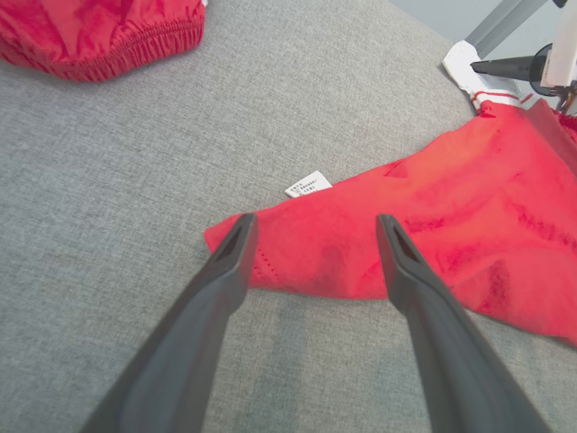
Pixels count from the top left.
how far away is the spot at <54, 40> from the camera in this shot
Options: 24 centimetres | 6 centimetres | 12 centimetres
12 centimetres
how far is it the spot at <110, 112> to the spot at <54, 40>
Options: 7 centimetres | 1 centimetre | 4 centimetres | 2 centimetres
4 centimetres
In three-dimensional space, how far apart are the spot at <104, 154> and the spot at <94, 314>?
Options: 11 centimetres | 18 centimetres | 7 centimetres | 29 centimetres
7 centimetres
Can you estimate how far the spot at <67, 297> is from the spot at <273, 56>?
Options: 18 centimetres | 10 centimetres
18 centimetres
